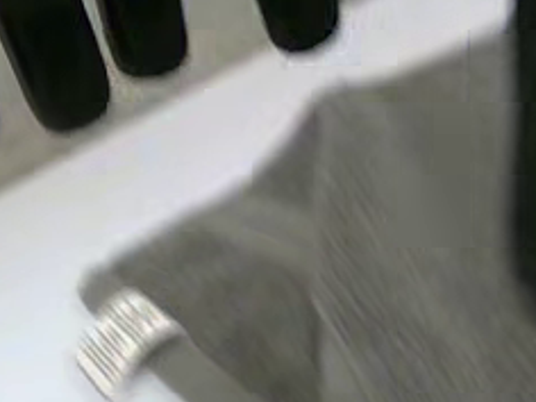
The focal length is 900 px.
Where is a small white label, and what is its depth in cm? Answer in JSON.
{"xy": [128, 330], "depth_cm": 36.6}
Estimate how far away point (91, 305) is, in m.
0.421
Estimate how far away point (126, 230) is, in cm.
49.4
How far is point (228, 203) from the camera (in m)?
0.431
